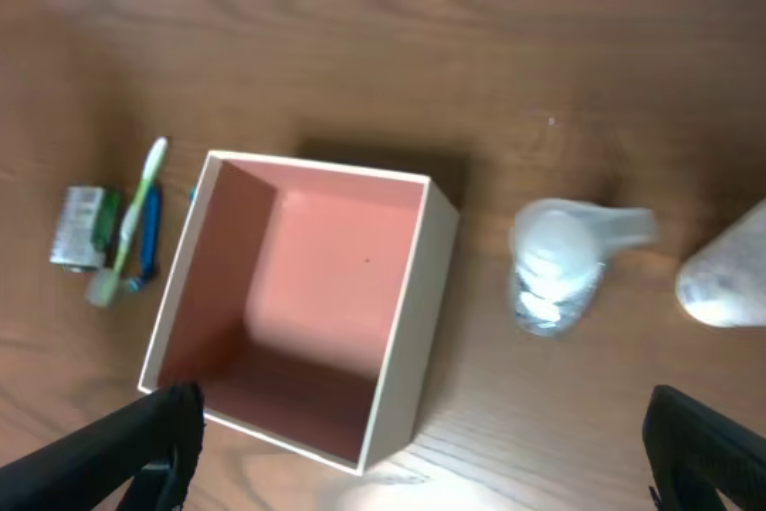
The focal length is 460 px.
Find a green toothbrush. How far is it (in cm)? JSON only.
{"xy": [104, 284], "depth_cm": 48.5}
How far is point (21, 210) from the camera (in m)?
0.566
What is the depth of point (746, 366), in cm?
30.1
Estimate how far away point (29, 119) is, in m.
0.597
